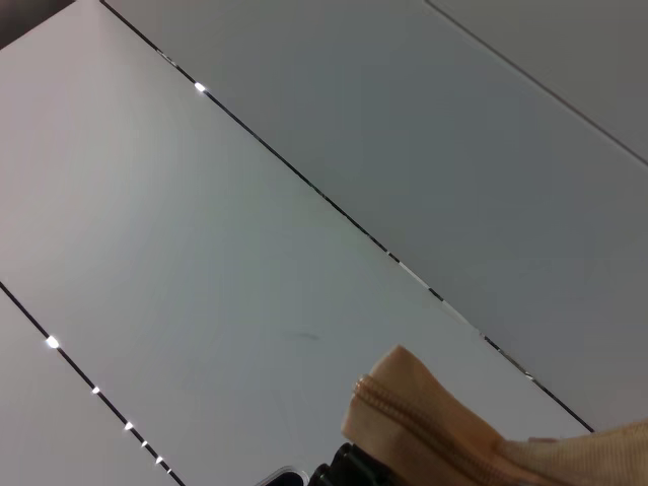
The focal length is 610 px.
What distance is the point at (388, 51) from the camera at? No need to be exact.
From where the picture was taken, the point at (388, 51) is about 25 in away.

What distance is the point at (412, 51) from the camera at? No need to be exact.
From where the picture was taken, the point at (412, 51) is about 24 in away.

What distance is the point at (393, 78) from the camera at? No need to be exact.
From where the picture was taken, the point at (393, 78) is about 26 in away.

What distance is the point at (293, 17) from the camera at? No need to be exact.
From where the picture was taken, the point at (293, 17) is about 28 in away.

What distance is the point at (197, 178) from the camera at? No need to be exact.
From where the picture was taken, the point at (197, 178) is about 36 in away.

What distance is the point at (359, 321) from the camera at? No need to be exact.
From where the picture was taken, the point at (359, 321) is about 33 in away.

